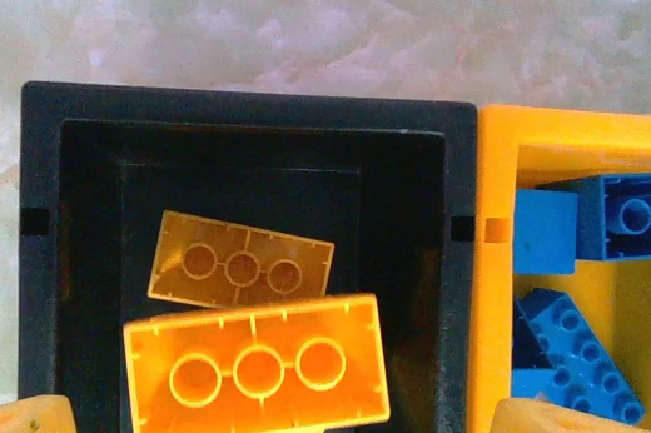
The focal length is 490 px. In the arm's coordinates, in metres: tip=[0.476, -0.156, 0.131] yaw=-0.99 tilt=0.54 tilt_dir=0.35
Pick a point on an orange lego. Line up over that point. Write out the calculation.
Orange lego: at (215, 376)
Going straight down, the gripper lands at: (264, 355)
Error right in the image ≈ -0.012 m
Error up in the image ≈ -0.006 m
Image right, in the arm's axes = (cos(yaw), sin(yaw)) = (cos(-0.99), sin(-0.99)) = (0.549, -0.836)
Image up, in the arm's axes = (-sin(yaw), cos(yaw)) = (0.836, 0.549)
Move = error right × image right + error up × image up = -0.012 × (0.549, -0.836) + (-0.006) × (0.836, 0.549) = (-0.012, 0.007) m
Goal = tip + move = (0.476, -0.156) + (-0.012, 0.007) = (0.464, -0.149) m
Length of the move = √((-0.012)² + 0.007²) = 0.014 m
Lined up before moving (within 0.02 m)? 0.014 < 0.02, so yes
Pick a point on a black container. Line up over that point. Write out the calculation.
Black container: at (366, 175)
Going straight down, the gripper lands at: (264, 355)
Error right in the image ≈ 0.048 m
Error up in the image ≈ 0.057 m
Image right, in the arm's axes = (cos(yaw), sin(yaw)) = (cos(-0.99), sin(-0.99)) = (0.549, -0.836)
Image up, in the arm's axes = (-sin(yaw), cos(yaw)) = (0.836, 0.549)
Move = error right × image right + error up × image up = 0.048 × (0.549, -0.836) + 0.057 × (0.836, 0.549) = (0.074, -0.009) m
Goal = tip + move = (0.476, -0.156) + (0.074, -0.009) = (0.550, -0.165) m
Length of the move = √(0.074² + (-0.009)²) = 0.075 m
Lined up before moving (within 0.02 m)? 0.075 ≥ 0.02, so no
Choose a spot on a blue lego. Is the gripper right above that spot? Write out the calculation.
Blue lego: at (627, 212)
Going straight down, the gripper lands at: (264, 355)
Error right in the image ≈ 0.143 m
Error up in the image ≈ 0.043 m
Image right, in the arm's axes = (cos(yaw), sin(yaw)) = (cos(-0.99), sin(-0.99)) = (0.549, -0.836)
Image up, in the arm's axes = (-sin(yaw), cos(yaw)) = (0.836, 0.549)
Move = error right × image right + error up × image up = 0.143 × (0.549, -0.836) + 0.043 × (0.836, 0.549) = (0.114, -0.096) m
Goal = tip + move = (0.476, -0.156) + (0.114, -0.096) = (0.590, -0.252) m
Length of the move = √(0.114² + (-0.096)²) = 0.149 m
Lined up (within 0.02 m)? 0.149 ≥ 0.02, so no
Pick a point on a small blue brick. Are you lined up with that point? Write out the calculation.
Small blue brick: at (589, 384)
Going straight down, the gripper lands at: (264, 355)
Error right in the image ≈ 0.142 m
Error up in the image ≈ -0.028 m
Image right, in the arm's axes = (cos(yaw), sin(yaw)) = (cos(-0.99), sin(-0.99)) = (0.549, -0.836)
Image up, in the arm's axes = (-sin(yaw), cos(yaw)) = (0.836, 0.549)
Move = error right × image right + error up × image up = 0.142 × (0.549, -0.836) + (-0.028) × (0.836, 0.549) = (0.055, -0.134) m
Goal = tip + move = (0.476, -0.156) + (0.055, -0.134) = (0.531, -0.290) m
Length of the move = √(0.055² + (-0.134)²) = 0.145 m
Lined up (within 0.02 m)? 0.145 ≥ 0.02, so no
